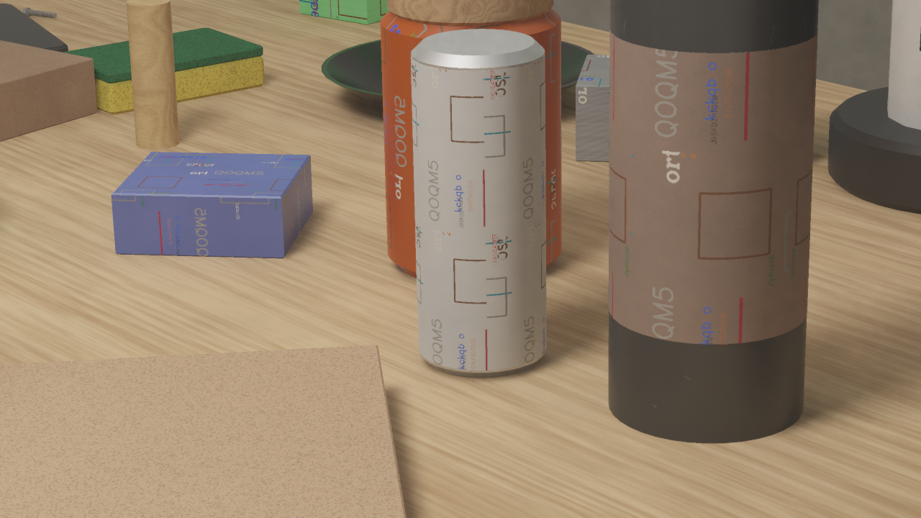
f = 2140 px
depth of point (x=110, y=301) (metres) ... 0.958
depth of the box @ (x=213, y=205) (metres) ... 1.004
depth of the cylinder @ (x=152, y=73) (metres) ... 1.174
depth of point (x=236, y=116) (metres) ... 1.252
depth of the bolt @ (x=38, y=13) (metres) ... 1.506
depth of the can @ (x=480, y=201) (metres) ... 0.837
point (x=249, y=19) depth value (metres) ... 1.492
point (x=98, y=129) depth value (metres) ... 1.231
